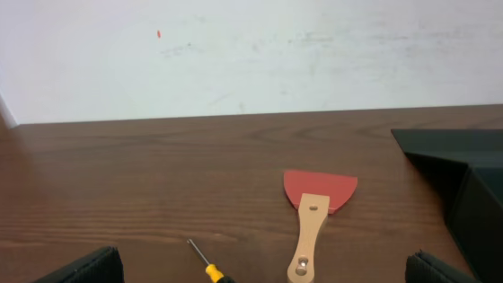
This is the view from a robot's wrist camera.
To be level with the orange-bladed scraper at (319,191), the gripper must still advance 24 centimetres.
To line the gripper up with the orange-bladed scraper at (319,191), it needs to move 7 centimetres to the right.
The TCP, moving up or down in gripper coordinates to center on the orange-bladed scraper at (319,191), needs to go 12 centimetres down.
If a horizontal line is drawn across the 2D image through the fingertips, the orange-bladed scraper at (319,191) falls above it.
